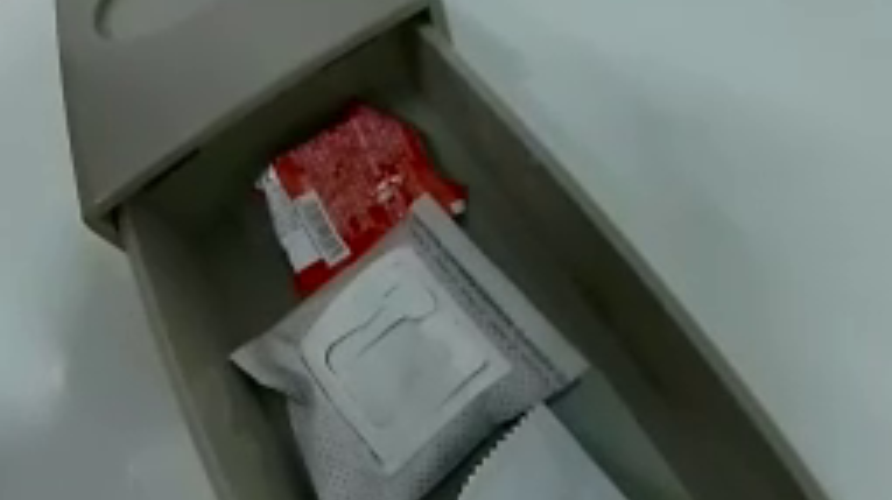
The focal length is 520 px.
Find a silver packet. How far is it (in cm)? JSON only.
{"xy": [393, 354], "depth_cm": 14.7}
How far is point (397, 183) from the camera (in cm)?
16.9
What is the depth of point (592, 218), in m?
0.119
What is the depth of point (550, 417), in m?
0.139
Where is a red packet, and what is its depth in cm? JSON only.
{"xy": [351, 190], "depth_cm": 16.9}
